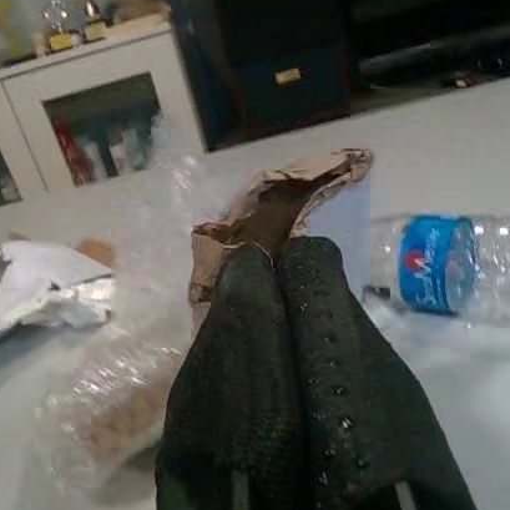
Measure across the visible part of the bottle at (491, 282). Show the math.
Actual size ≈ 5.2 cm
Edges: (489, 322), (496, 217)
Size in the image = sqrt((496 - 489)^2 + (322 - 217)^2) = 105 px
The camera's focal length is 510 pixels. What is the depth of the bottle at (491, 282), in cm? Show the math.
Depth = focal length * actual size / size in the image = 510 * 5.2 / 105 = 25.3 cm
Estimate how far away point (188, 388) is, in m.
0.065
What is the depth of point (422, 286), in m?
0.248
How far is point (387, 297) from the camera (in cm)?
26.2
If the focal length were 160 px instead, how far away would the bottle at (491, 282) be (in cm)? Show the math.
Depth = focal length * actual size / size in the image = 160 * 5.2 / 105 = 7.9 cm
